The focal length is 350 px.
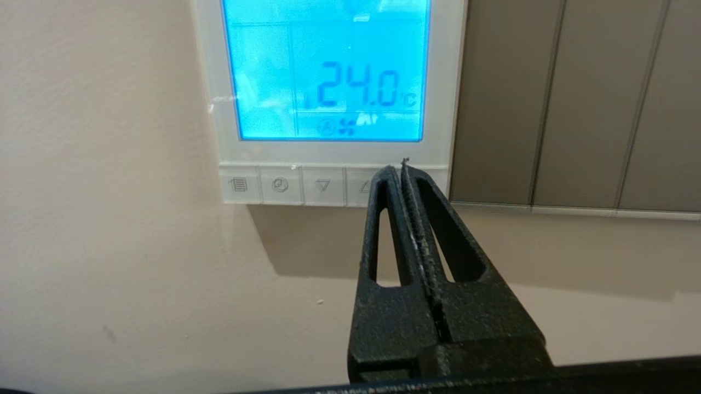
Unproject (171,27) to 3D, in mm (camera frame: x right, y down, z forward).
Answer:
(-67, -64, 129)

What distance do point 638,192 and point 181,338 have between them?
0.699 feet

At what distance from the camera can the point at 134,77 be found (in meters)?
0.137

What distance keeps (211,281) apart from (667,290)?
0.203 m

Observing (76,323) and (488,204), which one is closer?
(488,204)

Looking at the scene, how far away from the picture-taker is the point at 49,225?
16.7 centimetres

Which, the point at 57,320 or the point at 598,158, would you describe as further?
the point at 57,320

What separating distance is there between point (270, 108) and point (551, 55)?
9.0cm

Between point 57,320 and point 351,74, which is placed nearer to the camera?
point 351,74

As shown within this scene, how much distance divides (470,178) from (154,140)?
126mm

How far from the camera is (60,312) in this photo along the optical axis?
7.39 inches

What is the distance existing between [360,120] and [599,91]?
0.075 metres

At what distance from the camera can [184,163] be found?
0.148 meters

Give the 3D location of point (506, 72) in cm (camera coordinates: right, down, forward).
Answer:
(4.8, -4.0, 11.0)

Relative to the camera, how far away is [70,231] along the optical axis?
167 millimetres

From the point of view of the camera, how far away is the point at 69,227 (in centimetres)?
16.6

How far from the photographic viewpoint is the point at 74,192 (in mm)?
159

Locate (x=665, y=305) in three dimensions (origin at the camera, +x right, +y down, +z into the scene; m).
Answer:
(0.135, 0.045, 0.151)

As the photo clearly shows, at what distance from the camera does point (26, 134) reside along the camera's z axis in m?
0.151

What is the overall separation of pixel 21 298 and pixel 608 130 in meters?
0.280

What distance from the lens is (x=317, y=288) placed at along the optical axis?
0.165m
